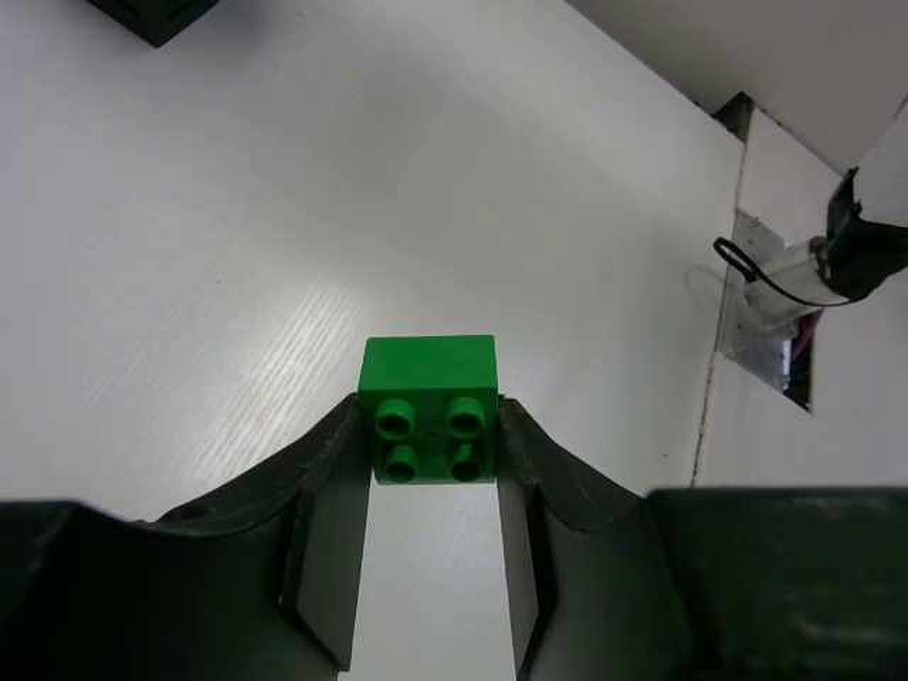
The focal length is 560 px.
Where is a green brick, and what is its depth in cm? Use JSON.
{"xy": [429, 372], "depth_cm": 12.9}
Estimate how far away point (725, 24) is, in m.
0.669
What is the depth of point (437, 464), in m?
0.138
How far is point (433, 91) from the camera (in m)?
0.501
